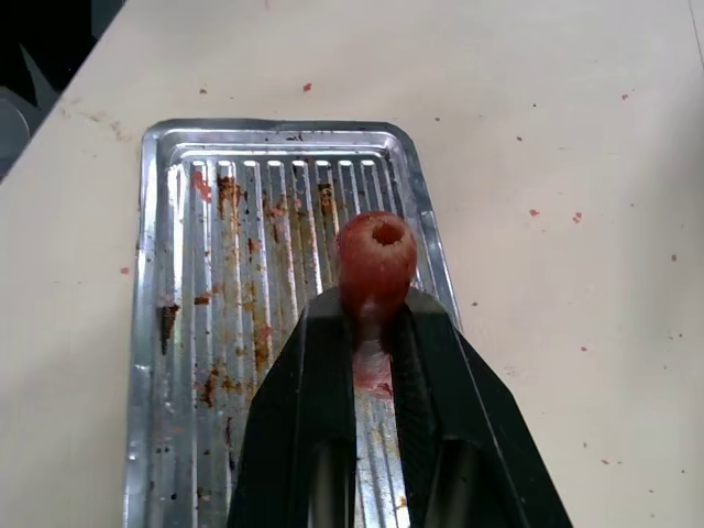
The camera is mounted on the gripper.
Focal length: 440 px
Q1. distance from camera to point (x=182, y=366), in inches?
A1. 6.6 inches

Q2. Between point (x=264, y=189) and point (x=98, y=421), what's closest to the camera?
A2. point (x=98, y=421)

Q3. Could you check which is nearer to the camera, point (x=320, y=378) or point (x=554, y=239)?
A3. point (x=320, y=378)

